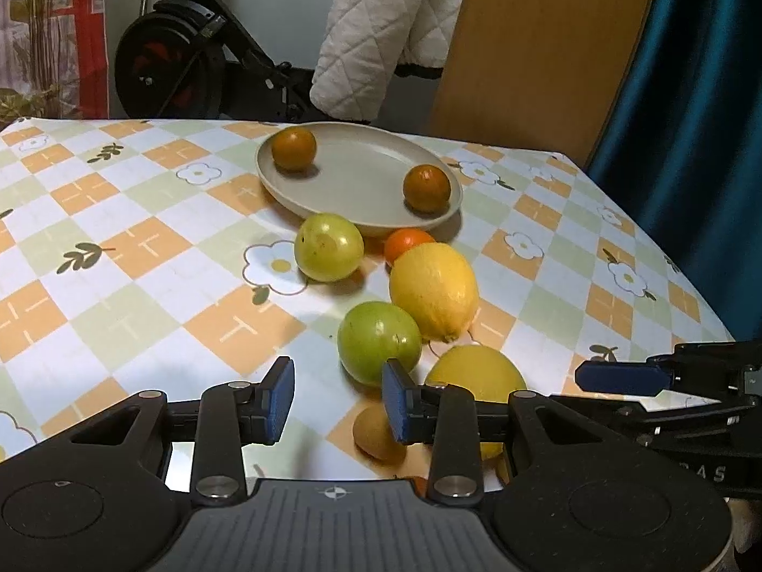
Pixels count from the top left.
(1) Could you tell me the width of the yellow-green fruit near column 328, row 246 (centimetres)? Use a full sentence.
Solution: Width-wise, the yellow-green fruit near column 328, row 246 comes in at 4.6 centimetres.
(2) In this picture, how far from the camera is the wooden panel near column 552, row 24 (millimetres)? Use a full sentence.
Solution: The estimated depth of the wooden panel near column 552, row 24 from the camera is 507 millimetres.
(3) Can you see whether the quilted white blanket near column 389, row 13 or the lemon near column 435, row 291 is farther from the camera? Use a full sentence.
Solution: Out of the quilted white blanket near column 389, row 13 and the lemon near column 435, row 291, the one further from the camera is the quilted white blanket.
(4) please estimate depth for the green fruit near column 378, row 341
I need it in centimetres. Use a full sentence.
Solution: The distance between the lens and the green fruit near column 378, row 341 is 20.7 centimetres.
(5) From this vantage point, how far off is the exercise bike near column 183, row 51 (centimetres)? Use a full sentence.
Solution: The camera is separated from the exercise bike near column 183, row 51 by 102.8 centimetres.
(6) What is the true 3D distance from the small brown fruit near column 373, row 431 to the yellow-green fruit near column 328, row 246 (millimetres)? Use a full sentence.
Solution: A string stretched from the small brown fruit near column 373, row 431 to the yellow-green fruit near column 328, row 246 would measure 121 millimetres.
